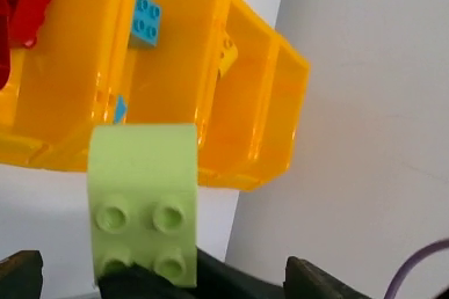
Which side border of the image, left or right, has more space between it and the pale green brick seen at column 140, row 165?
Right
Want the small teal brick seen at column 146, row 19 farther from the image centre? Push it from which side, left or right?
Right
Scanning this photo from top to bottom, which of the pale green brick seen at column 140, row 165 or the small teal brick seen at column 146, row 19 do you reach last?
The pale green brick
